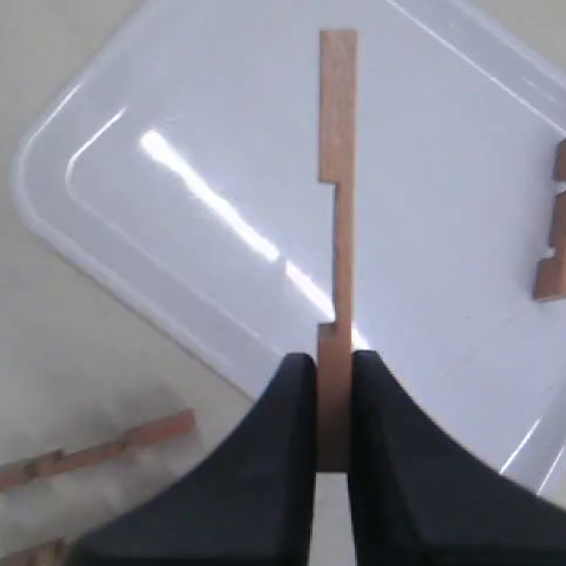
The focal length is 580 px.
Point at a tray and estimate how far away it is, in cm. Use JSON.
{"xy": [166, 173], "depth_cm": 25.0}
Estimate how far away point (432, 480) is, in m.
0.069
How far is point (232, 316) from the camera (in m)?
0.244
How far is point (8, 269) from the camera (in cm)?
23.7
